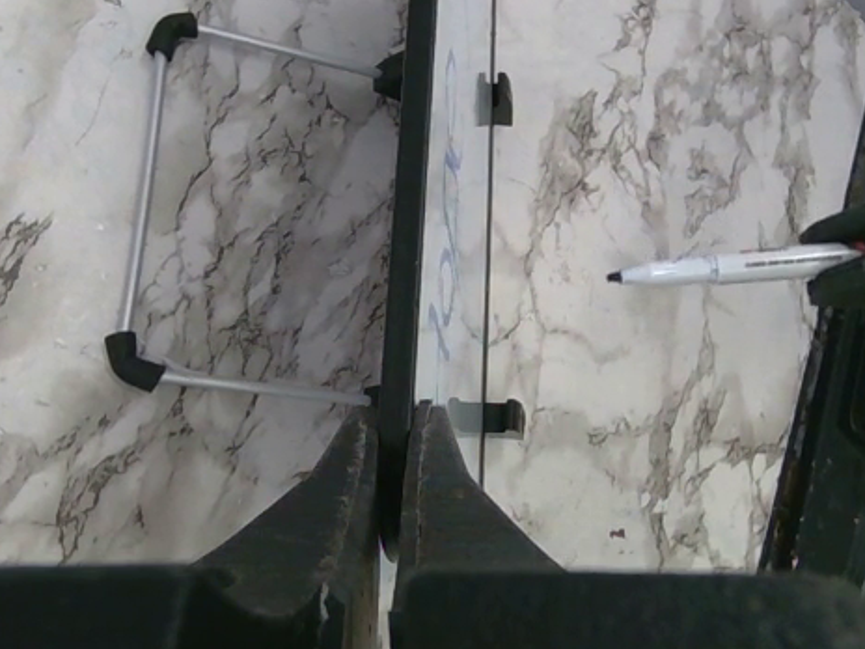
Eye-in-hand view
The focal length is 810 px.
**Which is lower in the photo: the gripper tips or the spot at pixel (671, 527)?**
The spot at pixel (671, 527).

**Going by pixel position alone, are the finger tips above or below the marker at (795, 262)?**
Below.

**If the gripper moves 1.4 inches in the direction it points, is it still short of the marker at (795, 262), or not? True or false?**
True.

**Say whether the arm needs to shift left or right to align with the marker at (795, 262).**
Right.

